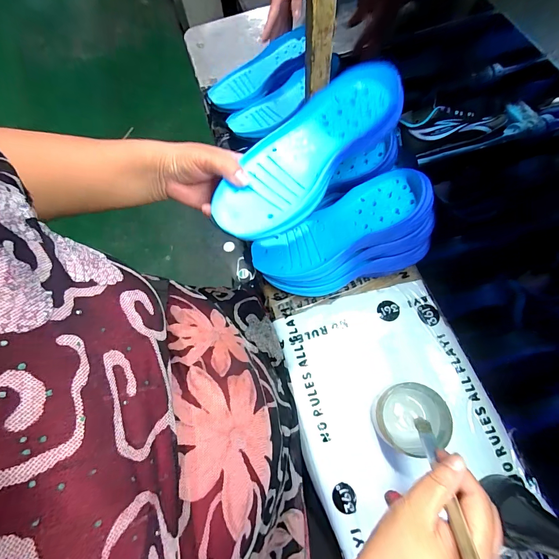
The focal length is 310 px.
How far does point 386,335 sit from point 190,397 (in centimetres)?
30.2

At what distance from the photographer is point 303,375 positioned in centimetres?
44.7

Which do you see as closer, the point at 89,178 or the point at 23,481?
the point at 23,481

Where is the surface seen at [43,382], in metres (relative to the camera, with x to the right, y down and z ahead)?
(-0.119, 0.052, 0.158)

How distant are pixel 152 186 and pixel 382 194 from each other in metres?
0.28

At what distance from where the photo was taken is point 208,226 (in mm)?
1354

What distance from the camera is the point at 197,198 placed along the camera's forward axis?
363mm

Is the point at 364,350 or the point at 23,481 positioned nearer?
the point at 23,481

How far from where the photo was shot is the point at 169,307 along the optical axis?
13.11 inches

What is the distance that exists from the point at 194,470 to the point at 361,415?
0.816 feet

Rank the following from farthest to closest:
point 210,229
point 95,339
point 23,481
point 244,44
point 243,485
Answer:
point 210,229, point 244,44, point 243,485, point 95,339, point 23,481

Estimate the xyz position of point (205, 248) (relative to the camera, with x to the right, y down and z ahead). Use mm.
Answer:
(-311, -132, 1317)

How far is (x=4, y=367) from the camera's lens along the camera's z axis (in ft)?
0.49

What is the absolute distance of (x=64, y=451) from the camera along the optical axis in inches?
6.12

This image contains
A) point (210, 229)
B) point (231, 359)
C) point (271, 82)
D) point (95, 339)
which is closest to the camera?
point (95, 339)

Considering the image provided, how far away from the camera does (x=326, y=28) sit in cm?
33.6

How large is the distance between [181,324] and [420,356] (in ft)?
1.09

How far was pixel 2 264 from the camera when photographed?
0.16 m

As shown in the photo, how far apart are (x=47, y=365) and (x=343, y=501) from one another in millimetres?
380

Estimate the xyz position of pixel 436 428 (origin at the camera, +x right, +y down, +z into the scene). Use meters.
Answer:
(0.185, 0.176, 0.371)

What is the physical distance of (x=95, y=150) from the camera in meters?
0.34

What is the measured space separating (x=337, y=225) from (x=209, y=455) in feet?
1.00

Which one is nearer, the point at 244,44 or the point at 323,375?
the point at 323,375
